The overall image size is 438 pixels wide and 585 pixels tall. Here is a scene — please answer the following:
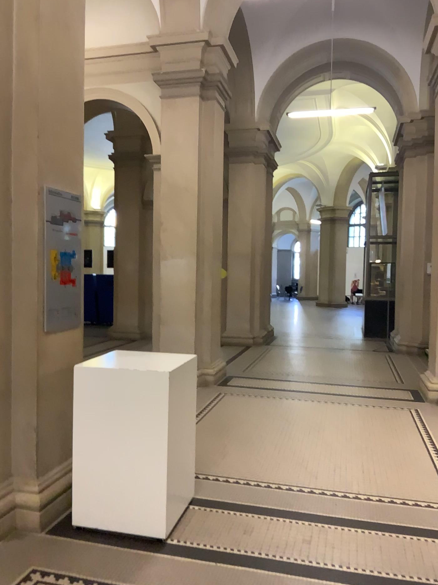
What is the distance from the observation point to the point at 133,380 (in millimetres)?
2917

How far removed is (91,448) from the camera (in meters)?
3.01

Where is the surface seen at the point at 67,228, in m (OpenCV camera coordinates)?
(-0.96, -0.41, 3.20)

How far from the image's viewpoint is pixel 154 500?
292 cm

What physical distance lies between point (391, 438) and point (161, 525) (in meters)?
2.62

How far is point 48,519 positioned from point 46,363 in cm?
94

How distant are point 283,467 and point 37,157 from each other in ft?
9.61

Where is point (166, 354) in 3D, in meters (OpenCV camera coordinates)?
(-0.32, 0.38, 3.05)

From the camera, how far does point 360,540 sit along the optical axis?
2998mm

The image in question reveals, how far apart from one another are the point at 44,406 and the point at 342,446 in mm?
2672

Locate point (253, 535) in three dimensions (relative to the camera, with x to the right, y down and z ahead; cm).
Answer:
(20, 145, 302)

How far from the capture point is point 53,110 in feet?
10.3

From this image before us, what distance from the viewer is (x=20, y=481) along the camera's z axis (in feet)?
10.0

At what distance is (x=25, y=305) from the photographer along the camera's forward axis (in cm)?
308

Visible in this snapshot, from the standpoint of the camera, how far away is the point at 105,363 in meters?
2.98

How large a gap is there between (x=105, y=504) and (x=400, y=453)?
8.67 feet

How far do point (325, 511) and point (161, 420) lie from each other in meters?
1.34

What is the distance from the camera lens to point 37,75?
3.01 metres
